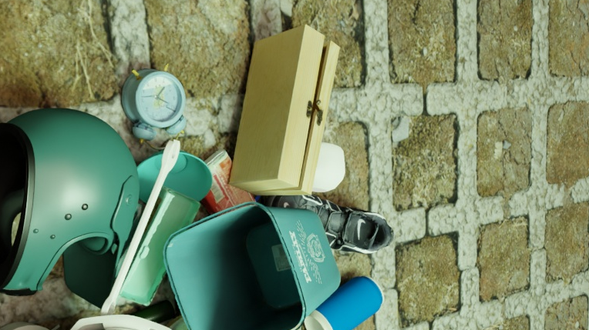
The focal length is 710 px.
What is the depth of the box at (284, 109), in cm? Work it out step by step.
Opposite edges: (300, 26), (268, 195)
True span parallel to the image plane: about 27.4 cm
Span in the image = sqrt((300 - 268)^2 + (195 - 26)^2) = 172 px
Depth = focal length * true span / span in the image = 710 * 27.4 / 172 = 113.1 cm
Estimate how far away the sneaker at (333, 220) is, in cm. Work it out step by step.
Opposite edges: (257, 200), (392, 239)
True span parallel to the image plane: about 24.5 cm
Span in the image = sqrt((392 - 257)^2 + (239 - 200)^2) = 141 px
Depth = focal length * true span / span in the image = 710 * 24.5 / 141 = 123.4 cm
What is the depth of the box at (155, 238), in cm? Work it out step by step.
Opposite edges: (182, 194), (137, 304)
True span parallel to the image plane: about 17.8 cm
Span in the image = sqrt((182 - 137)^2 + (304 - 194)^2) = 119 px
Depth = focal length * true span / span in the image = 710 * 17.8 / 119 = 106.2 cm
